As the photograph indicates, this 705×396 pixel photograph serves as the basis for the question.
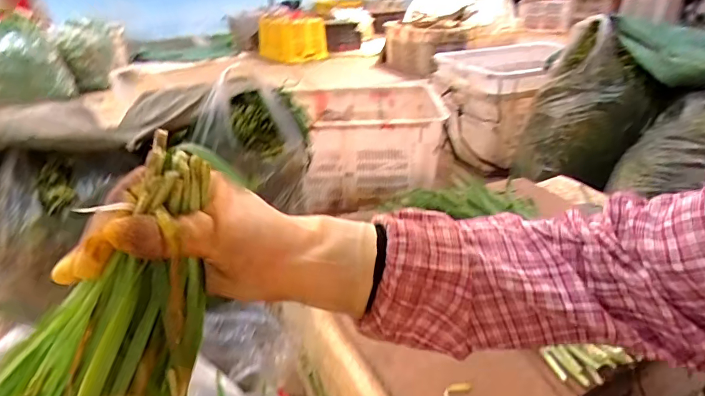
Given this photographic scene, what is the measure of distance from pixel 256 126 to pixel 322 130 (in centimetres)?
51.1

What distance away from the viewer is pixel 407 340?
31.2 cm

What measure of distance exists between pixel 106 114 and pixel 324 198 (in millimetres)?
1122

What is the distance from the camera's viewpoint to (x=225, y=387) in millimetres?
529

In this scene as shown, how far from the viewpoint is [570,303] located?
0.281 meters

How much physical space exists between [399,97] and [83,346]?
5.148 feet

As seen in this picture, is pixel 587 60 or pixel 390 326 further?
pixel 587 60

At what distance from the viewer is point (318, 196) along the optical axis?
147.4cm

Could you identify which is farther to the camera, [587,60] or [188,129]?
[587,60]

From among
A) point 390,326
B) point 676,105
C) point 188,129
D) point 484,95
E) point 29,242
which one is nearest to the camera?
point 390,326

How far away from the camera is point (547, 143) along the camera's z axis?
143.1cm

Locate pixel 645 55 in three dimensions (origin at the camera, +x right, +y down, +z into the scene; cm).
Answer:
(74.3, -36.1, 109.1)

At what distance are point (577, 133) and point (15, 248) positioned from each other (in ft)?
4.661

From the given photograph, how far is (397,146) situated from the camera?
1.389m

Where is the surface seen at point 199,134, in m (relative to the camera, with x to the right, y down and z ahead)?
(-0.287, -0.119, 0.804)

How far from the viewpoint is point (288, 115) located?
0.888m

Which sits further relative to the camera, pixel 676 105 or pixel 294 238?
pixel 676 105

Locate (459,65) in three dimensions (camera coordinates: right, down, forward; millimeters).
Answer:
(435, -537, 1747)

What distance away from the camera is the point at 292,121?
35.30 inches

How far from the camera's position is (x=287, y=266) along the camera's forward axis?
0.892 ft

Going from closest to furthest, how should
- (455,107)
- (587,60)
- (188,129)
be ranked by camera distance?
(188,129), (587,60), (455,107)

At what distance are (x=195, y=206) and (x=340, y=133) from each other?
1.125 m

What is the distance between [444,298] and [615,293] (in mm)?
112
